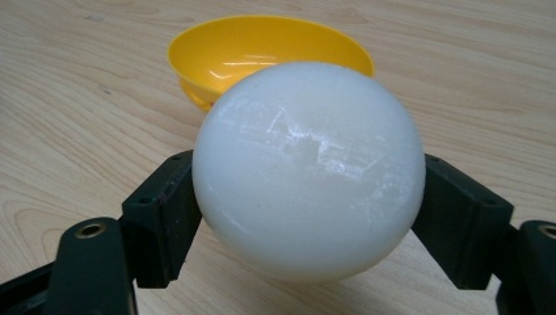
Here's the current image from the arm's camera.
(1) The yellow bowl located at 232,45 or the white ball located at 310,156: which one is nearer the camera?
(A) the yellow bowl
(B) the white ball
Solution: (B) the white ball
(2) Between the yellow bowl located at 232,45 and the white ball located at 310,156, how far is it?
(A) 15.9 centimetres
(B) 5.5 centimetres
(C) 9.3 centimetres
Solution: (A) 15.9 centimetres
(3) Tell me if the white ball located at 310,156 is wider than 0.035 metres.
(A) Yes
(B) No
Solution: (A) Yes
